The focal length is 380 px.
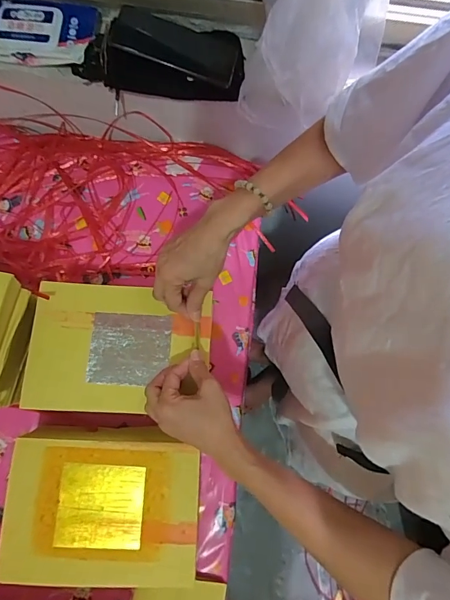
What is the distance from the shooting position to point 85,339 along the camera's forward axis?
49.3 centimetres

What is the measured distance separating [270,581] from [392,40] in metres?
1.396

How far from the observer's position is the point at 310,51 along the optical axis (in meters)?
0.386

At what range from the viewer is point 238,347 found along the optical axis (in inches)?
23.66

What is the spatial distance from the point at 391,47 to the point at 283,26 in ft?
0.823

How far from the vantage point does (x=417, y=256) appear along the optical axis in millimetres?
236

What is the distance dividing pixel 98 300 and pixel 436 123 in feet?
1.358

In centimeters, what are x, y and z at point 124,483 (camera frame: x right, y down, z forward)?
(-12.5, 22.4, 47.9)

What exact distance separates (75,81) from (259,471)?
0.571 meters

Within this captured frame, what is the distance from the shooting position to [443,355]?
0.735ft

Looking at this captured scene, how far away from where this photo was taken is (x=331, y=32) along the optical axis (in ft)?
1.238

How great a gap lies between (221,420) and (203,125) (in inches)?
18.31

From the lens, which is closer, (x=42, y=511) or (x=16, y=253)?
(x=42, y=511)

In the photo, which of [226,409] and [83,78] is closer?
[226,409]

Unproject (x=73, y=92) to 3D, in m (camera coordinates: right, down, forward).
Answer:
(-0.233, -0.319, 0.553)

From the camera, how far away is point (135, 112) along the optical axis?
0.583 metres

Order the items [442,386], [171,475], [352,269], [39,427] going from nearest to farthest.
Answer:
1. [442,386]
2. [352,269]
3. [171,475]
4. [39,427]

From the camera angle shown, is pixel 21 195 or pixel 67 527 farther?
pixel 21 195

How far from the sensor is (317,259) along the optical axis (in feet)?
1.680

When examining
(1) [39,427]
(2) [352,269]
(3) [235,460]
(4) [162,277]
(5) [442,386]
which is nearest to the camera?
(5) [442,386]

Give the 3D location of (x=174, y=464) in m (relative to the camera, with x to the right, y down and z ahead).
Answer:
(-0.064, 0.202, 0.485)

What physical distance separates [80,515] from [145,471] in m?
0.088

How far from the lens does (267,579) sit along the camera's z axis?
1.217 meters
